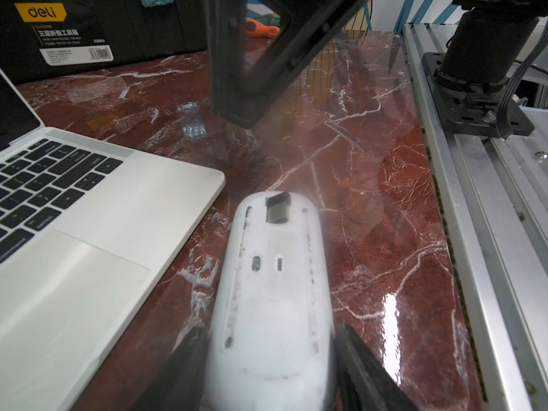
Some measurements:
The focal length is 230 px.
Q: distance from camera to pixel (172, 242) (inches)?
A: 5.5 in.
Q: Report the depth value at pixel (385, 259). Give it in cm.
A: 14.2 cm.
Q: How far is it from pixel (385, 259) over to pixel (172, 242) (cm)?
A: 13.1 cm.
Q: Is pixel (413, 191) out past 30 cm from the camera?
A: No.
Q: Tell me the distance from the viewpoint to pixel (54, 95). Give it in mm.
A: 303 mm.
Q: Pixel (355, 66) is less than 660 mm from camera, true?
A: Yes.
